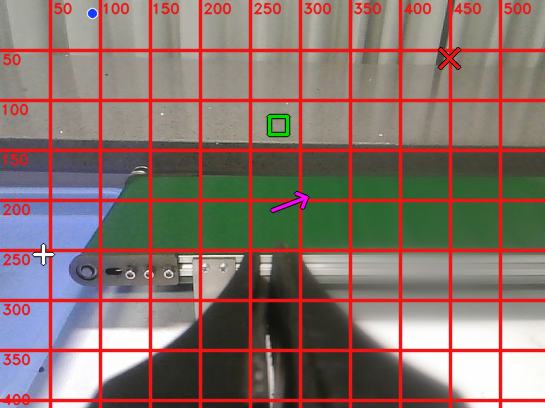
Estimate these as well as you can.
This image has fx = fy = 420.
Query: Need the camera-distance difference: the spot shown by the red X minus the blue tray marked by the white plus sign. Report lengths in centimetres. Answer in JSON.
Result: {"estimate_cm": 70.1}
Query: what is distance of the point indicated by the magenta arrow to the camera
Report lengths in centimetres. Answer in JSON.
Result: {"estimate_cm": 42.3}
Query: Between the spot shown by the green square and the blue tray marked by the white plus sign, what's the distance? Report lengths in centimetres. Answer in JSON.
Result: {"estimate_cm": 31.8}
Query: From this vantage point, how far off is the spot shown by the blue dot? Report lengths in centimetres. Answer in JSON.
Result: {"estimate_cm": 104.1}
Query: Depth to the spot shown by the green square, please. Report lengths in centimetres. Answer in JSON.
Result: {"estimate_cm": 56.9}
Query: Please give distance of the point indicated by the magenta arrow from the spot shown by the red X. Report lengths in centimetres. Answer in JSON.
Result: {"estimate_cm": 91.4}
